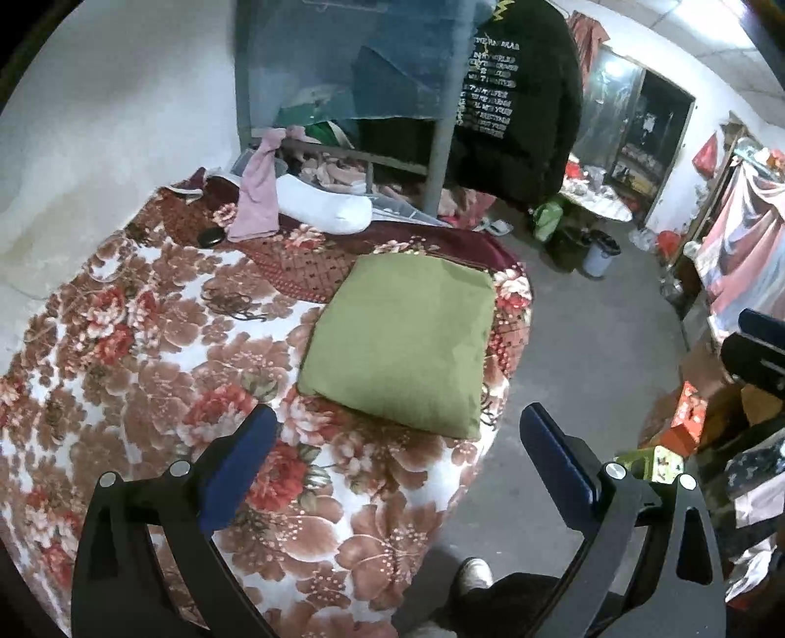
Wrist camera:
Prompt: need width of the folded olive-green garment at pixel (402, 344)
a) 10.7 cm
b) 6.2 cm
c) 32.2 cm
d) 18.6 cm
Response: c

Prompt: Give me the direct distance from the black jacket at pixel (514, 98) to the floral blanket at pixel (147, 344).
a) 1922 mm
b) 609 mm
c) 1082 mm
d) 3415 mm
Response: c

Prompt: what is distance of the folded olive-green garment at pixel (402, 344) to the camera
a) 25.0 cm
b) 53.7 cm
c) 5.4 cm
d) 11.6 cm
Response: b

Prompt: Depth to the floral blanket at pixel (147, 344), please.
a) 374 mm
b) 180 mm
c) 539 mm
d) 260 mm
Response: c

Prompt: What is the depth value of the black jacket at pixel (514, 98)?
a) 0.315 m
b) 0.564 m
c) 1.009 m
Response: b

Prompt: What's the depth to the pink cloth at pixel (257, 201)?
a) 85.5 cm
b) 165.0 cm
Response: a

